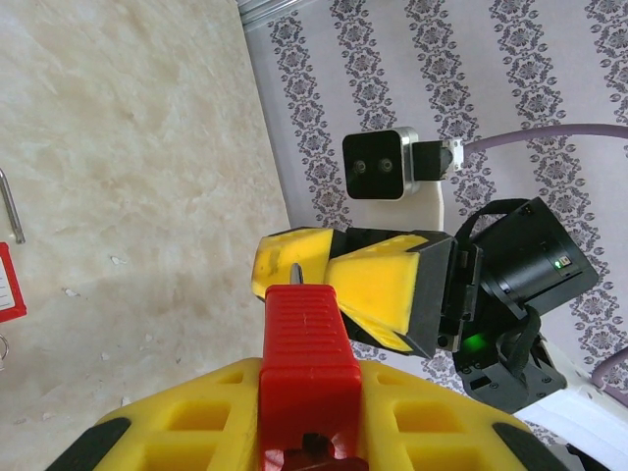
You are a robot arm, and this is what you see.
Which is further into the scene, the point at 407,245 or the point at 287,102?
point at 287,102

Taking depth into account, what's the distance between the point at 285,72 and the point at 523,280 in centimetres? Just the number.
68.6

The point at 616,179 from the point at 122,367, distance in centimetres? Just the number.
75.6

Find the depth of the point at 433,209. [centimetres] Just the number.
22.8

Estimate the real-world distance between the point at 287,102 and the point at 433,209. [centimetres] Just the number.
63.7

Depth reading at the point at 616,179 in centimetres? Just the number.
62.6

